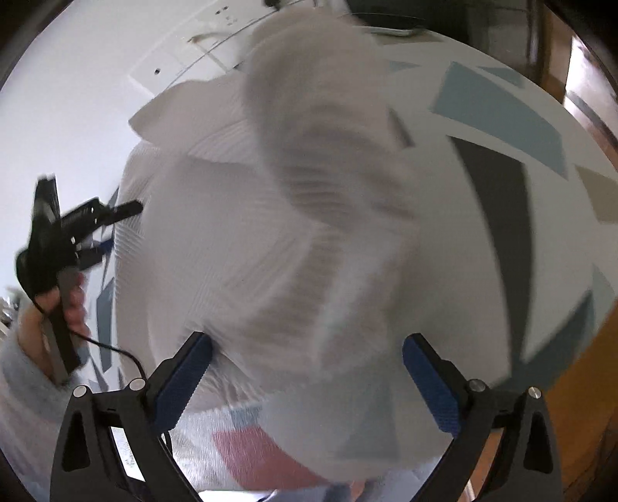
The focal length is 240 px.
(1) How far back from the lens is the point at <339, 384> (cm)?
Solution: The point at <339, 384> sits 12.1 centimetres from the camera.
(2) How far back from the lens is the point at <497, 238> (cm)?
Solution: The point at <497, 238> sits 10.6 centimetres from the camera.
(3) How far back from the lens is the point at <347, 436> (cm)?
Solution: The point at <347, 436> sits 10.9 centimetres from the camera.
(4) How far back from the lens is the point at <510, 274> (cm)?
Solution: The point at <510, 274> sits 9.9 centimetres from the camera.
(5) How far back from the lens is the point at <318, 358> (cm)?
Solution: The point at <318, 358> sits 12.0 centimetres from the camera.
